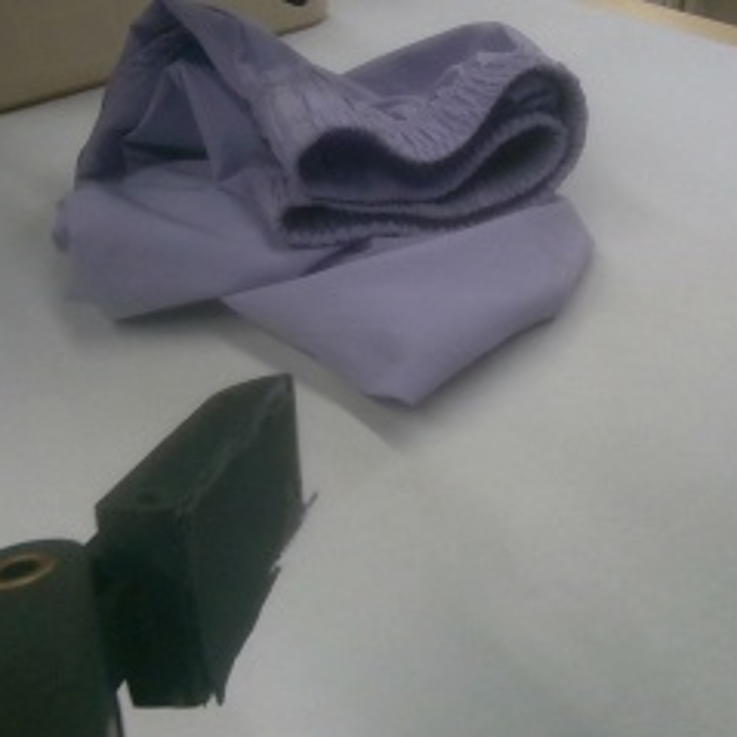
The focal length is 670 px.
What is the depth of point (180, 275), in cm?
22.6
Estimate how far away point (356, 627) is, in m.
0.165
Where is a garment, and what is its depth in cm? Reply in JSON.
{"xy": [343, 186], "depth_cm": 23.3}
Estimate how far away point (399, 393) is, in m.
0.198
